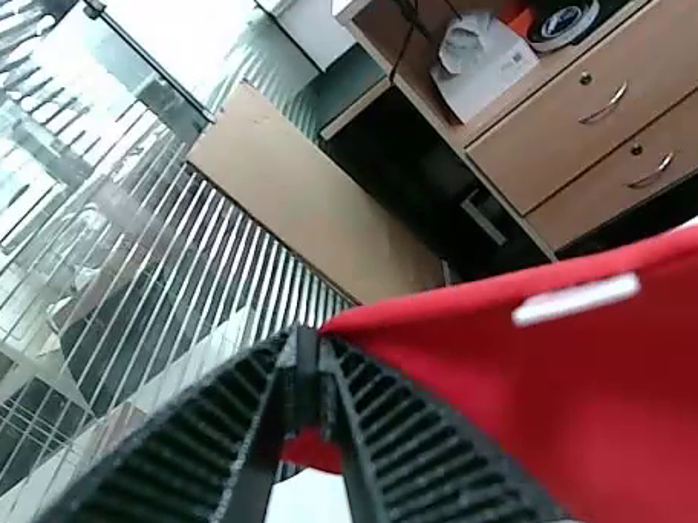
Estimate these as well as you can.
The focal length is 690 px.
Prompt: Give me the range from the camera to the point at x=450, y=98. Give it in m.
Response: 1.73 metres

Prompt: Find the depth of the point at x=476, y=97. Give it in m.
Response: 1.69 metres

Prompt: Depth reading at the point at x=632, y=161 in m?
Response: 1.56 metres

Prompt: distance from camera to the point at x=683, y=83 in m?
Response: 1.44 metres

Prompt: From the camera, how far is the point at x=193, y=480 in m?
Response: 0.09 metres

